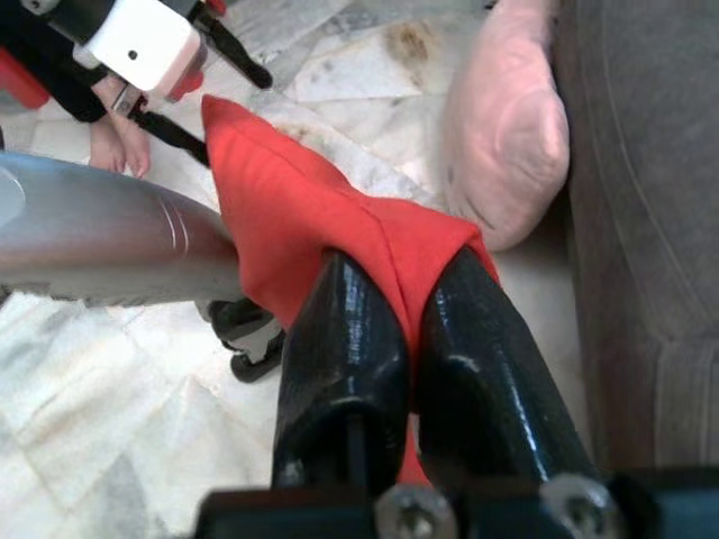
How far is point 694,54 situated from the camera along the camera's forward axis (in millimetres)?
430

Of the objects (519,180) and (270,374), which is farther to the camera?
(270,374)

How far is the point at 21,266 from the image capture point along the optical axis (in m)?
0.25

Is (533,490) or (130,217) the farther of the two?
(130,217)

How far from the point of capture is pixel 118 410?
2.725ft

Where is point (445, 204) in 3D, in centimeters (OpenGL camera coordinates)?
(17.0, 11.5, -90.1)

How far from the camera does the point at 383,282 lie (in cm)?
6.3

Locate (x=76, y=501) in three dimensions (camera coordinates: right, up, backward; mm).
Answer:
(-486, -411, -776)

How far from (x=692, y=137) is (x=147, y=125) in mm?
451

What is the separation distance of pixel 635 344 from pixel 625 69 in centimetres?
28.7

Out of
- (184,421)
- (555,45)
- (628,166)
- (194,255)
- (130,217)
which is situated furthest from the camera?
(184,421)

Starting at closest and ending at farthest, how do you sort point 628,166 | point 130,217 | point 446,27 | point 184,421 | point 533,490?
point 533,490 < point 130,217 < point 628,166 < point 184,421 < point 446,27

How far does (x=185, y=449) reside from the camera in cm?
77.6

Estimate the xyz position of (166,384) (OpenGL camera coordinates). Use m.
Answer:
(-0.355, -0.224, -0.832)

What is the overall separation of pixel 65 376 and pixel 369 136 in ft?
2.59

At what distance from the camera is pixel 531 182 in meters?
0.60

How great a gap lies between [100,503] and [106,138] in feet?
2.54

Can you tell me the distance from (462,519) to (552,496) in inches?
0.42

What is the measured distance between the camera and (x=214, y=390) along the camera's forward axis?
81.1 cm

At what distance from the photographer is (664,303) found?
38.6 centimetres

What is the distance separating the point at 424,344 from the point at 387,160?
94.3 centimetres

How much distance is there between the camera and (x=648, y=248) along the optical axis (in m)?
0.41

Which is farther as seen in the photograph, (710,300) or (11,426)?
(11,426)
